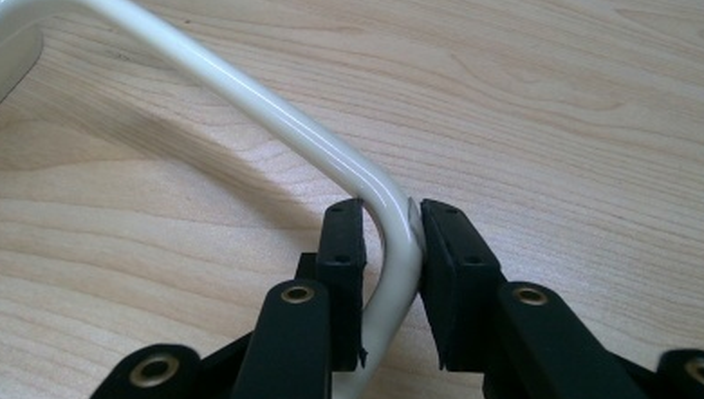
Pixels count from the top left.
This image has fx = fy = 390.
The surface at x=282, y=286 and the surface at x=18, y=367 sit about 111 mm from each other.
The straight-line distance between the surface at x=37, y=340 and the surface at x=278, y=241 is 83 mm.
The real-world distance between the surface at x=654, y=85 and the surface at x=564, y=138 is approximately 57 mm.
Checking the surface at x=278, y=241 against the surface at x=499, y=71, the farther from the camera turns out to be the surface at x=499, y=71.
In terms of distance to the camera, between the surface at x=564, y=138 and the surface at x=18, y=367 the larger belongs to the surface at x=564, y=138.
